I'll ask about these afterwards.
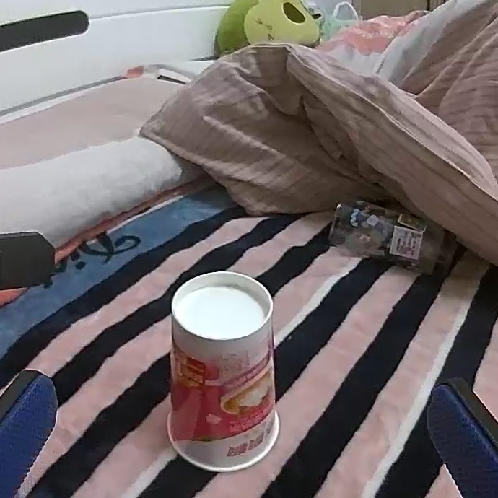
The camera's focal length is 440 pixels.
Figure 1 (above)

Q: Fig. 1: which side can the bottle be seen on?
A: right
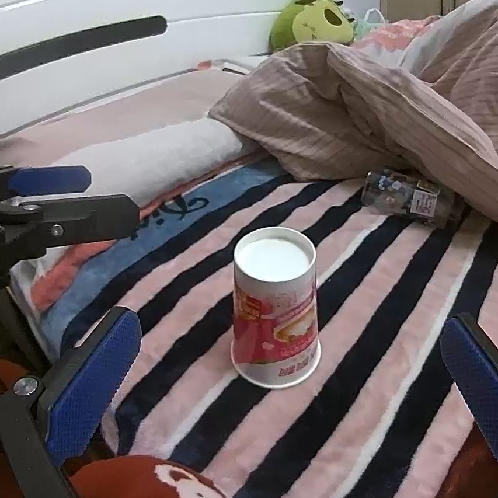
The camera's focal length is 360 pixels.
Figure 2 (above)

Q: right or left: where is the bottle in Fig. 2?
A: right
